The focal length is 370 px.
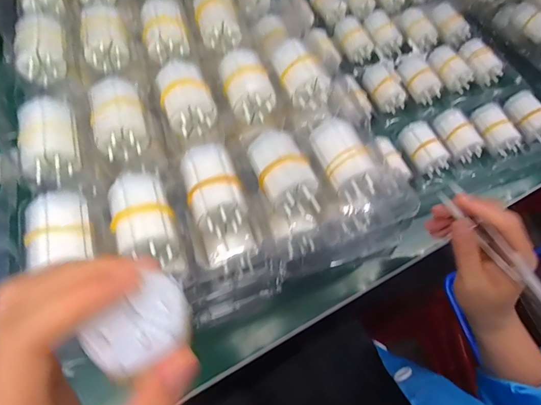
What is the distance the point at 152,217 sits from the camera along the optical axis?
246 mm

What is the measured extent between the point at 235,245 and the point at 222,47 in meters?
0.198

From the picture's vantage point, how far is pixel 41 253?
235 millimetres

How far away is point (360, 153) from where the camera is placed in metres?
0.271

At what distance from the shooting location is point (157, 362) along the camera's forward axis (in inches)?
5.84

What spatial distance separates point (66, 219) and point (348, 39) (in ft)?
1.379

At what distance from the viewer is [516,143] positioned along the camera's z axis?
430mm

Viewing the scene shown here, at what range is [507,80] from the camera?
48.6cm

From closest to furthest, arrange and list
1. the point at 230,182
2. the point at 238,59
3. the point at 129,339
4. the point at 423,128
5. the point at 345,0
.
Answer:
the point at 129,339 < the point at 230,182 < the point at 238,59 < the point at 423,128 < the point at 345,0

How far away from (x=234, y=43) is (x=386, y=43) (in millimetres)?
264

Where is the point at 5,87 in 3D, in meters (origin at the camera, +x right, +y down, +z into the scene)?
(-0.221, -0.098, 0.315)

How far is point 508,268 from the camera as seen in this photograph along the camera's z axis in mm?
280

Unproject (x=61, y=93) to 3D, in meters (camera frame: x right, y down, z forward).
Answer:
(-0.189, -0.101, 0.339)

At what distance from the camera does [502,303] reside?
30.1 cm

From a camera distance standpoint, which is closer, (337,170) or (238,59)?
(337,170)

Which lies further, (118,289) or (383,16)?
(383,16)

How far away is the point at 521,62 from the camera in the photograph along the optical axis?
505 mm

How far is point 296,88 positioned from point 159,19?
0.145m

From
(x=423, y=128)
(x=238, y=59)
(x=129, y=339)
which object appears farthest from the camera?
(x=423, y=128)

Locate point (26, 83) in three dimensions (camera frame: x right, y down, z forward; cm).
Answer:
(-20.9, -10.3, 32.1)

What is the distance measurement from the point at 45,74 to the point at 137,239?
0.651 feet

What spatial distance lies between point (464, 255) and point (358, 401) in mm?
252

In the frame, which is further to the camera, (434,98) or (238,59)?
(434,98)
